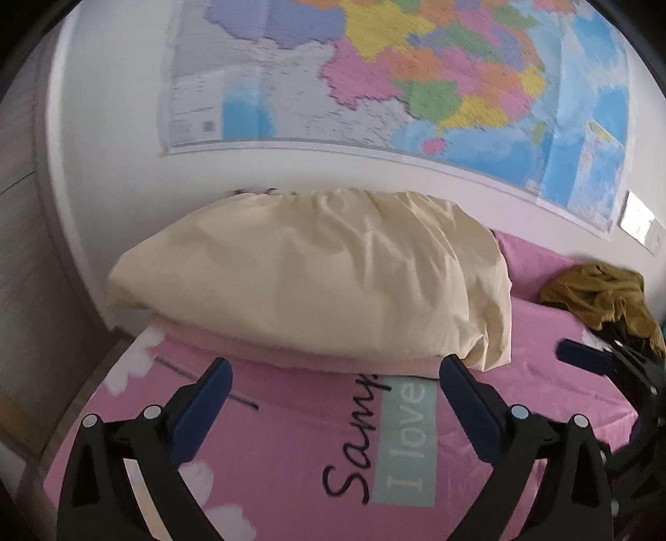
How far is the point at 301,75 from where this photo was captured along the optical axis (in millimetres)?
292

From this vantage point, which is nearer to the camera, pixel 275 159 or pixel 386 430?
pixel 386 430

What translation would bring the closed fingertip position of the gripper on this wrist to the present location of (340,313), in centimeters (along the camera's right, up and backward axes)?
(0.5, 1.6, -4.7)

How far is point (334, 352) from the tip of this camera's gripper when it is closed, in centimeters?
4.6

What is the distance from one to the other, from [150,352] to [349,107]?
0.407m

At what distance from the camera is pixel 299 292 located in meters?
0.186

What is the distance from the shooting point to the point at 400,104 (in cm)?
29.3

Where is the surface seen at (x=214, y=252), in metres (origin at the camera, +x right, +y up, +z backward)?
(-0.107, 0.030, -0.211)

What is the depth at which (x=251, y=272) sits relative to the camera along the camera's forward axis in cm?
19.6

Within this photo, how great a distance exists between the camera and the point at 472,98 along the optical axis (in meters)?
0.255

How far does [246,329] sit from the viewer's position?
18.3 cm

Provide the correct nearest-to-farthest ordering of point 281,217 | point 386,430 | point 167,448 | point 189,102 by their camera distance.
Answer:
point 167,448, point 386,430, point 281,217, point 189,102

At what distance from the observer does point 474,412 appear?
7.5 cm

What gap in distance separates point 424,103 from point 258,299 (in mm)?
347

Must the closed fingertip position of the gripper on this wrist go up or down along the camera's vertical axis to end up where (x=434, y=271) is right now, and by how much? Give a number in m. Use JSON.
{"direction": "up", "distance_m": 0.046}

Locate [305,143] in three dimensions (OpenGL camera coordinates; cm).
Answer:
(-4.4, 22.6, -35.9)

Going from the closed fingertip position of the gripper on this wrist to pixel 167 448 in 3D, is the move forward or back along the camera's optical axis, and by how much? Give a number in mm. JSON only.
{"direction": "back", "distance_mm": 78}

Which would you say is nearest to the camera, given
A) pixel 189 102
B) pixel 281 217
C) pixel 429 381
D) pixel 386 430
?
pixel 386 430

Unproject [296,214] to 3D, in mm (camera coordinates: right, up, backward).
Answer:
(-40, 80, -275)

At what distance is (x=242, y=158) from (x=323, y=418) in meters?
0.419

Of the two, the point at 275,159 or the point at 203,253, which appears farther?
the point at 275,159

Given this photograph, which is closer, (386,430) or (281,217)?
(386,430)

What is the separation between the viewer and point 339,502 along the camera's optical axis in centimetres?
12.8

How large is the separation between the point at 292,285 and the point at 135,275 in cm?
18.8

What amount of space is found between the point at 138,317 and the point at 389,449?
41.83 inches

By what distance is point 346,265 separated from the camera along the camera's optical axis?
0.665 ft

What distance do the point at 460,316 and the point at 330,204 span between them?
18.3cm
